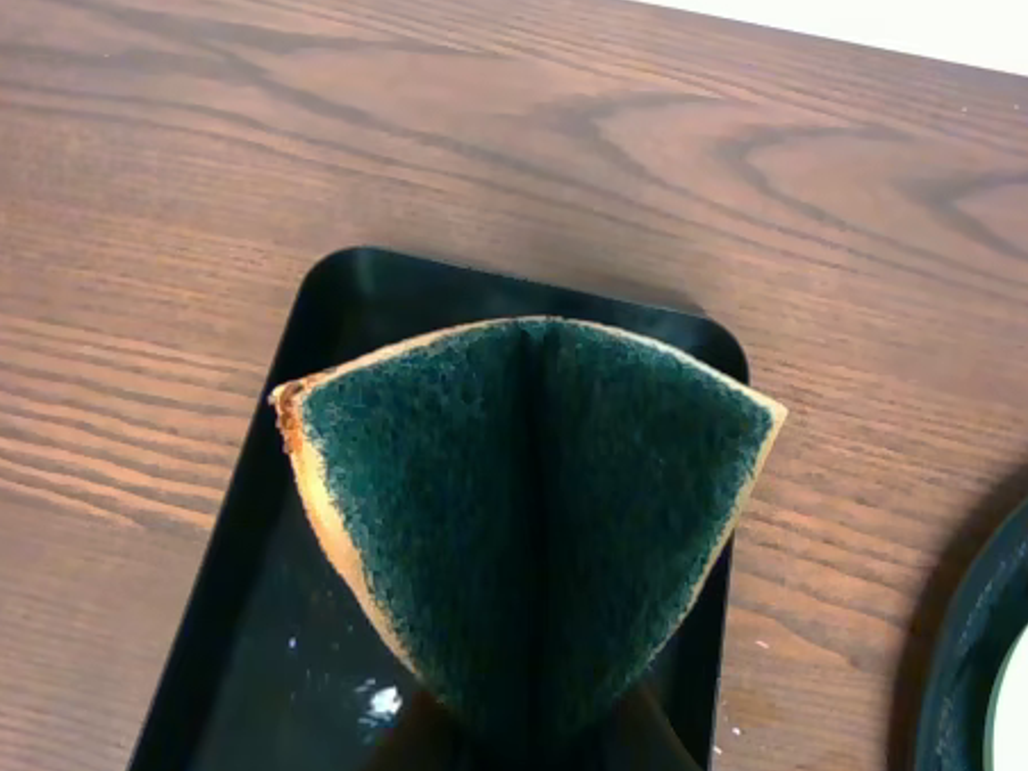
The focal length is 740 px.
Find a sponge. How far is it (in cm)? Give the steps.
Pixel: (528, 456)
Endpoints: (397, 656), (577, 322)
Size in pixels = √((577 - 397)² + (656 - 322)²) = 379 px
Physical size ≈ 3.9 cm
Depth = focal length × physical size / size in pixels = 740 × 3.9 / 379 = 7.6 cm
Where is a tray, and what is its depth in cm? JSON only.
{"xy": [271, 713], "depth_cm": 27.9}
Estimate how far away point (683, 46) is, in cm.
42.4
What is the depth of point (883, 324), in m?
0.36
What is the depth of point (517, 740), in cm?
6.9
